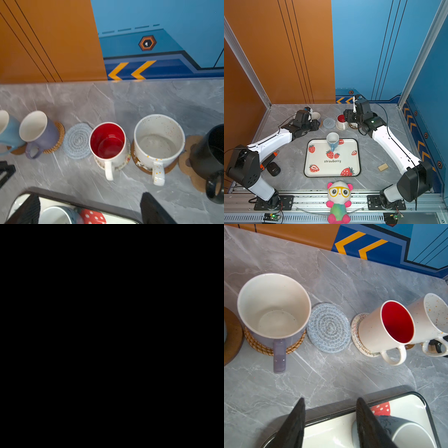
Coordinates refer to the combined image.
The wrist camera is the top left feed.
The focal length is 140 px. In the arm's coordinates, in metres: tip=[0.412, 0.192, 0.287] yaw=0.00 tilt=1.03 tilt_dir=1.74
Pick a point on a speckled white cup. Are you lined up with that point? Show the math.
Speckled white cup: pixel (158, 137)
Where the gripper would land if lowered vertically: (123, 206)
Offset right in the picture ≈ 0.105 m
Offset up in the picture ≈ 0.138 m
Picture right, in the arm's axes = (cos(yaw), sin(yaw)) = (cos(0.00), sin(0.00)) = (1.000, 0.000)
Picture up, in the arm's axes = (-sin(yaw), cos(yaw)) = (0.000, 1.000)
Move = offset right × picture right + offset up × picture up = 0.105 × (1.000, 0.000) + 0.138 × (0.000, 1.000) = (0.105, 0.138) m
Goal = tip + move = (0.412, 0.192) + (0.105, 0.138) = (0.517, 0.330) m
Length of the move = √(0.105² + 0.138²) = 0.173 m
Lined up (within 0.02 m)? 0.173 ≥ 0.02, so no
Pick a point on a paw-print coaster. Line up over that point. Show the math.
Paw-print coaster: pixel (185, 159)
Where the gripper would land if lowered vertically: (123, 206)
Offset right in the picture ≈ 0.153 m
Offset up in the picture ≈ 0.086 m
Picture right, in the arm's axes = (cos(yaw), sin(yaw)) = (cos(0.00), sin(0.00)) = (1.000, 0.000)
Picture up, in the arm's axes = (-sin(yaw), cos(yaw)) = (0.000, 1.000)
Move = offset right × picture right + offset up × picture up = 0.153 × (1.000, 0.000) + 0.086 × (0.000, 1.000) = (0.153, 0.086) m
Goal = tip + move = (0.412, 0.192) + (0.153, 0.086) = (0.565, 0.278) m
Length of the move = √(0.153² + 0.086²) = 0.176 m
Lined up before the move (within 0.02 m)? 0.176 ≥ 0.02, so no
